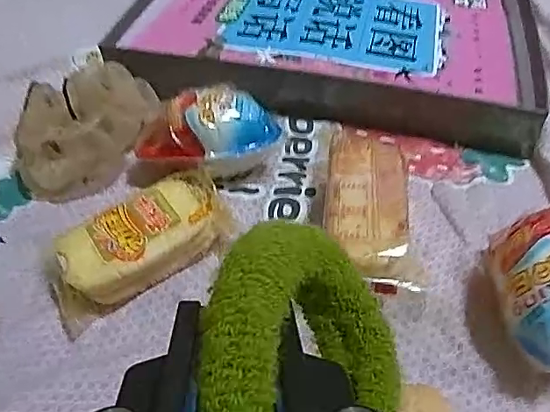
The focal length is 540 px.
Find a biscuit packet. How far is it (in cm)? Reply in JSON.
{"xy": [153, 236], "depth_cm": 24.6}
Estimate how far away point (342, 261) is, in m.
0.13
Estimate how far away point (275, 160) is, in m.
0.32
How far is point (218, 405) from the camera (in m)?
0.08
